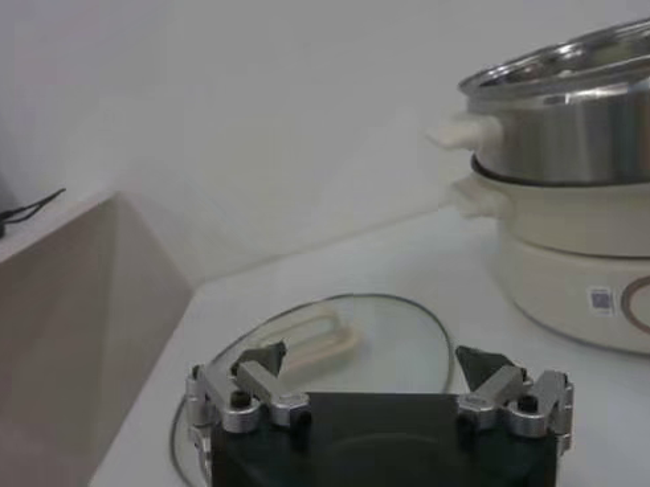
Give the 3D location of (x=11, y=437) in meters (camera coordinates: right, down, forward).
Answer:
(-0.604, 0.374, 0.876)

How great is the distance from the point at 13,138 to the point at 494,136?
69.4 cm

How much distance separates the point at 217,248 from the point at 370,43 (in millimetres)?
404

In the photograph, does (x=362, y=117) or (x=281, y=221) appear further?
(x=281, y=221)

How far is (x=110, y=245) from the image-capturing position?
2.428ft

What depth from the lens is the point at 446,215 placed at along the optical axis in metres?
0.68

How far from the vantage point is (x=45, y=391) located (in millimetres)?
839

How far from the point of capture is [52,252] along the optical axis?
73.9cm

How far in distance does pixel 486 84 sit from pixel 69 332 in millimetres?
783

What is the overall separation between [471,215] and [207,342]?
1.236 feet

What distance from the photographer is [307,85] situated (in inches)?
25.62

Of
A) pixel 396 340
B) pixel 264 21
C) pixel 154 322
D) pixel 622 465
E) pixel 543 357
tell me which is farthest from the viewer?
pixel 154 322

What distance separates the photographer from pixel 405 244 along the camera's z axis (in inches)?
24.96

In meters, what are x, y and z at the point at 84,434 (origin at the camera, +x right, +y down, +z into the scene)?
(-0.473, 0.377, 0.883)

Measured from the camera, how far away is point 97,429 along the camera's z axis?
88.1 cm

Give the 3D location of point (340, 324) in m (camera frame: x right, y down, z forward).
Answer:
(0.016, 0.078, 0.420)

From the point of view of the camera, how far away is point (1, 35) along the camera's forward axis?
2.052 feet

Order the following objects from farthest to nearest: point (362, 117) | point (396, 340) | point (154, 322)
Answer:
point (154, 322)
point (362, 117)
point (396, 340)

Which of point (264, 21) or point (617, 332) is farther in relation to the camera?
point (264, 21)

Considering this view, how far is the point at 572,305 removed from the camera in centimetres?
32.8

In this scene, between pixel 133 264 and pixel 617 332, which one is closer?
pixel 617 332

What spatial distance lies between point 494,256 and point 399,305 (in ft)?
0.45

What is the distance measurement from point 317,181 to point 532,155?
0.44 m
